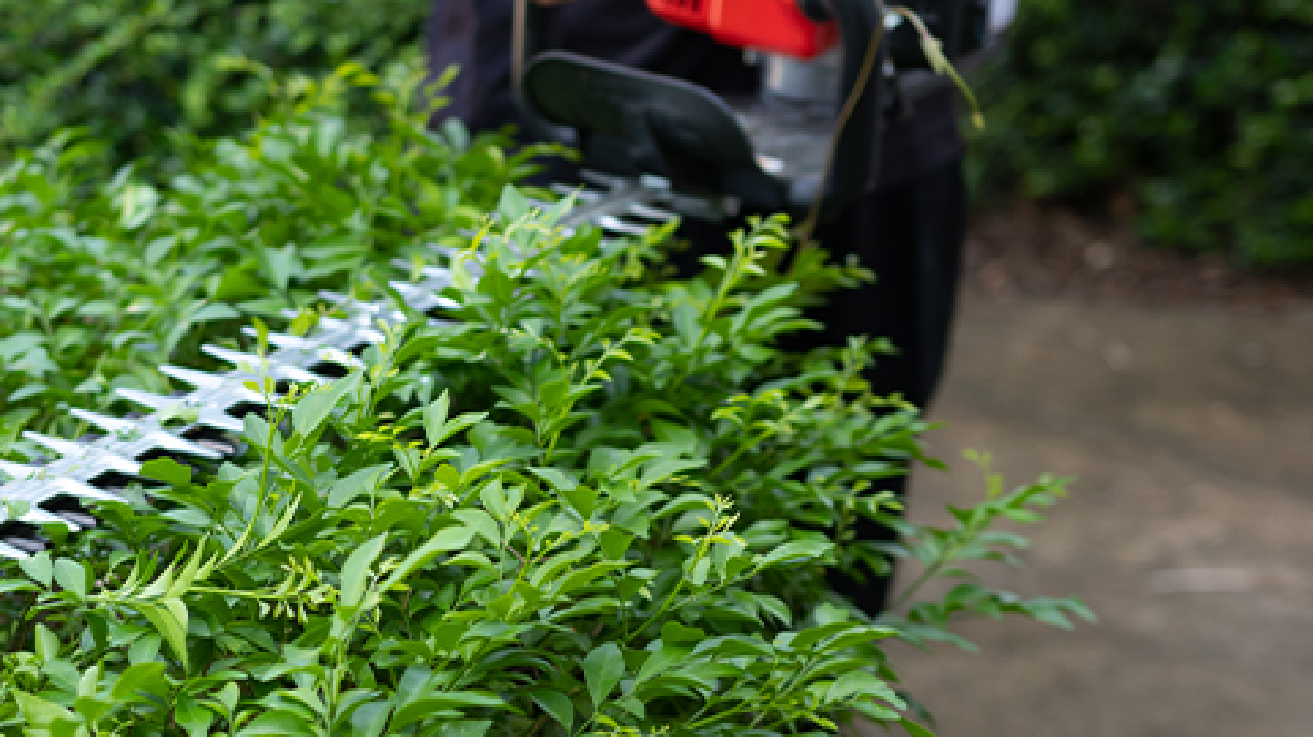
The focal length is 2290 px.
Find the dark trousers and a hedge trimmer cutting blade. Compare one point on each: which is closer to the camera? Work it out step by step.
Dark trousers: pixel (899, 304), depth ≈ 209.3 cm
Hedge trimmer cutting blade: pixel (159, 429), depth ≈ 134.2 cm
Comparison: 134.2 < 209.3
Answer: hedge trimmer cutting blade
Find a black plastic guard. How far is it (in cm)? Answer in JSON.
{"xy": [653, 126], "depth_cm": 171.5}
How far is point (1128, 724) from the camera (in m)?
2.765
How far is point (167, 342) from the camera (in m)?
1.467
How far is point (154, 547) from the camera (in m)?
1.281
